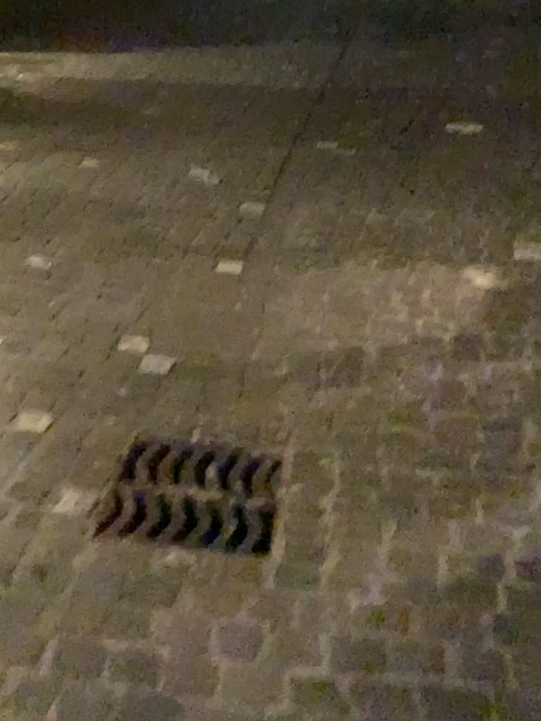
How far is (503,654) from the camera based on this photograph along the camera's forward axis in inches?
86.9

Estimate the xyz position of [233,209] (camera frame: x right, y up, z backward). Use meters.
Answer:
(-0.14, 0.58, -4.60)

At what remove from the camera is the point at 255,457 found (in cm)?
289

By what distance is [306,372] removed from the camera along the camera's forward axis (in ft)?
11.0

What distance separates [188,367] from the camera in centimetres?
333

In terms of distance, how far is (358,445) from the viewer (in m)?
2.96

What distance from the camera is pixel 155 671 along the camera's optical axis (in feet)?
6.86

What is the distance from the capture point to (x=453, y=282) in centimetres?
398

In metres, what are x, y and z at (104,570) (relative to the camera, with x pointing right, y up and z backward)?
(-0.32, -0.40, -2.37)

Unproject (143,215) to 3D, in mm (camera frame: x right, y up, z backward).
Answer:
(-477, 545, -4476)

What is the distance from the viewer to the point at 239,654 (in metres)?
2.16

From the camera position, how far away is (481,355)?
346cm
